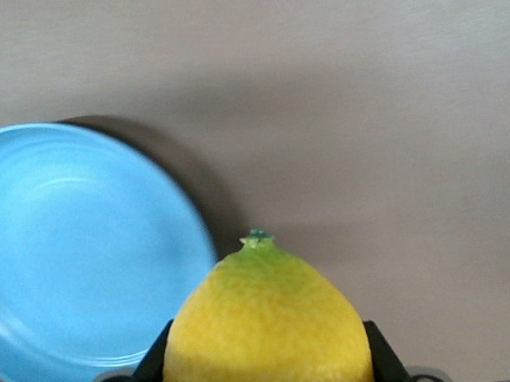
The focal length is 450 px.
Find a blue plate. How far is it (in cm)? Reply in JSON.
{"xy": [70, 247], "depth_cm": 29.9}
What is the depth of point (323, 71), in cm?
25.9
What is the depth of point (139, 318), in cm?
30.4
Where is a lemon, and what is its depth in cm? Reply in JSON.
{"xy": [268, 367], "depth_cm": 10.4}
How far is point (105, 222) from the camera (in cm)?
29.1
